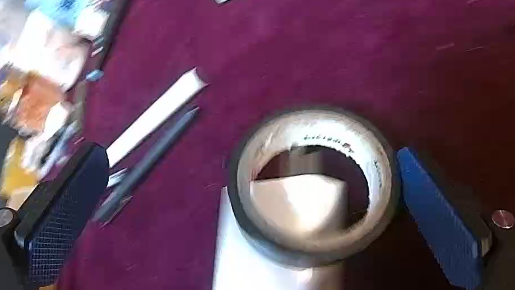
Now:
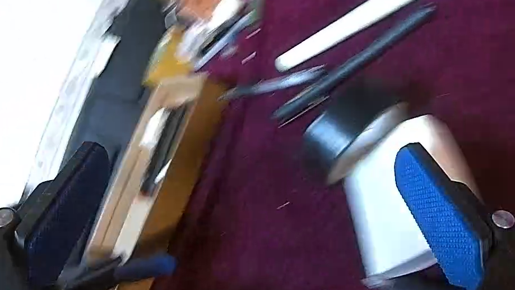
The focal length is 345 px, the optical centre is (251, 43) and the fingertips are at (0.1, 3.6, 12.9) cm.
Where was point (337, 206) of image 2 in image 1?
[155, 288]
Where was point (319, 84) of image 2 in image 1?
[123, 186]
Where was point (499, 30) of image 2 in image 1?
[249, 121]
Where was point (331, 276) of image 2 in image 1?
out of view
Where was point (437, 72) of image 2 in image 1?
[202, 166]
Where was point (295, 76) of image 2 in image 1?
[111, 178]
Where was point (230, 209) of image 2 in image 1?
out of view
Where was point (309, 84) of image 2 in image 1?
[117, 186]
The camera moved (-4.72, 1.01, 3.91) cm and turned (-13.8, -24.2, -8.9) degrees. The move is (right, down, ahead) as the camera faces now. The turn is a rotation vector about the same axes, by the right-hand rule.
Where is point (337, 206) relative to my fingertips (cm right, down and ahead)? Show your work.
Match in image 1: (155, 288)
Lens distortion: too large to triangulate
Depth ~ 17.6 cm
Right of the camera ~ 4.9 cm
Down from the camera ~ 9.2 cm
Offset = (right, down, depth) - fingertips = (4.9, 9.2, 17.6) - (0.1, 3.6, 12.9) = (4.8, 5.6, 4.7) cm
Would closing now pinch that exact spot? no
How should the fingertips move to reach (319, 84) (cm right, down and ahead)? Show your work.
Match in image 1: (123, 186)
Lens distortion: too large to triangulate
Depth ~ 23.4 cm
Right of the camera = (x - centre x) * depth / focal length = (319 - 251) * 23.4 / 345 = 4.6 cm
Down from the camera = (y - centre y) * depth / focal length = (84 - 43) * 23.4 / 345 = 2.8 cm
Offset = (right, down, depth) - fingertips = (4.6, 2.8, 23.4) - (0.1, 3.6, 12.9) = (4.5, -0.8, 10.5) cm
Would closing now pinch that exact spot? no
